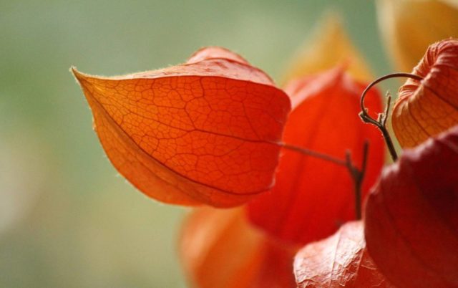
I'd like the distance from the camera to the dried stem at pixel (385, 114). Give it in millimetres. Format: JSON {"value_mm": 235}
